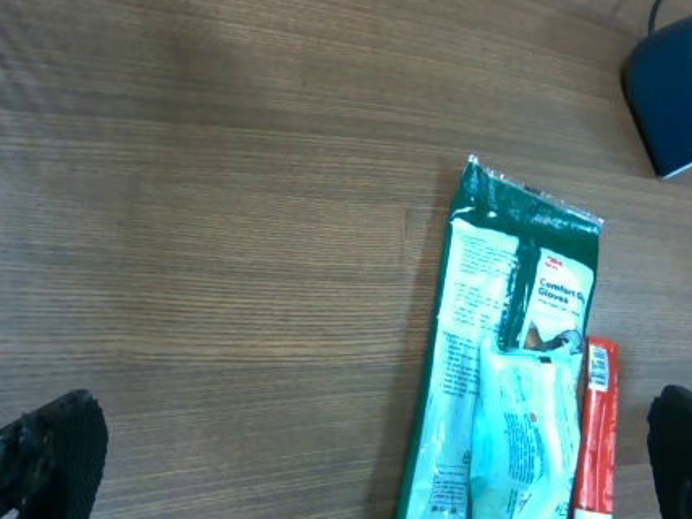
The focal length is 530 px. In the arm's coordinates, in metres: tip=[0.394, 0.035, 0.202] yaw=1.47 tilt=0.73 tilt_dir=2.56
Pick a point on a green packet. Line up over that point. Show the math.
Green packet: at (523, 240)
Where the gripper would land: (227, 358)
Gap right in the picture ≈ 0.197 m
Gap up in the picture ≈ 0.080 m
Picture right, in the arm's axes = (cos(yaw), sin(yaw)) = (cos(1.47), sin(1.47)) = (0.101, 0.995)
Picture up, in the arm's axes = (-sin(yaw), cos(yaw)) = (-0.995, 0.101)
Move = gap right × picture right + gap up × picture up = 0.197 × (0.101, 0.995) + 0.080 × (-0.995, 0.101) = (-0.060, 0.204) m
Goal = tip + move = (0.394, 0.035) + (-0.060, 0.204) = (0.334, 0.239) m
Distance to move = √((-0.060)² + 0.204²) = 0.213 m
Already lined up (within 0.02 m)? 0.213 ≥ 0.02, so no
